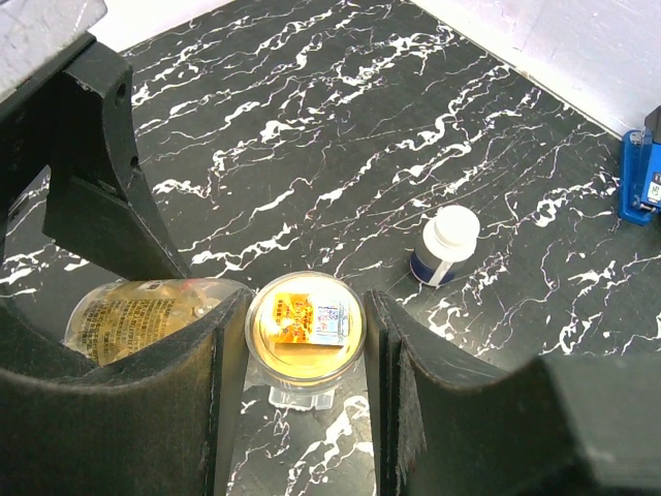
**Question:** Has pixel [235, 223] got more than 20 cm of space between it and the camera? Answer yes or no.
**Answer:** Yes

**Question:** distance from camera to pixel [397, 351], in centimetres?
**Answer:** 9 cm

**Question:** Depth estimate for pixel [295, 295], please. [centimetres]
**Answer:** 14 cm

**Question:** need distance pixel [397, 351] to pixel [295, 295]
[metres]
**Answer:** 0.05 m

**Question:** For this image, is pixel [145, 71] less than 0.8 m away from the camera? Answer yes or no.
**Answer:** Yes

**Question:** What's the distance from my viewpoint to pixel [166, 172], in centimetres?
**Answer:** 48 cm

